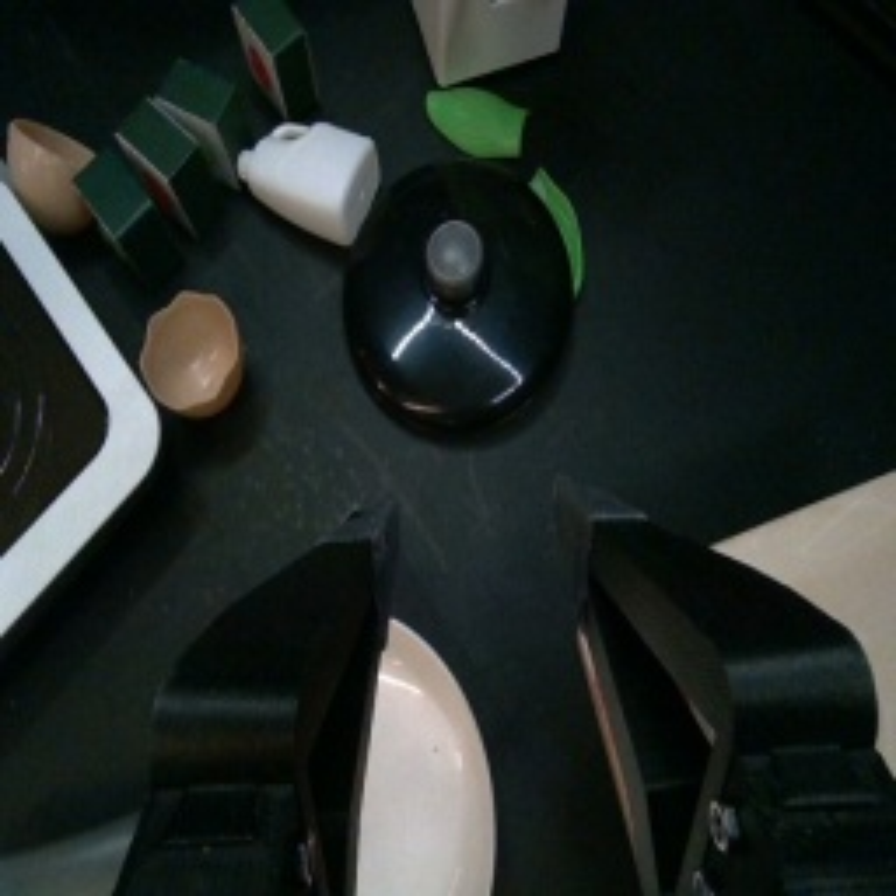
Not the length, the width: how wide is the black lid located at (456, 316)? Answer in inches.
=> Around 3.9 in, I'd say.
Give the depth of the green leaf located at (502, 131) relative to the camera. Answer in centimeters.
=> About 29.1 cm.
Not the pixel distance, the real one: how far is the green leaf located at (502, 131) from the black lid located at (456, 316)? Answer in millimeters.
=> About 94 mm, straight-line.
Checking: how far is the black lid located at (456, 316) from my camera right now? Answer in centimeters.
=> Close to 25.0 cm.
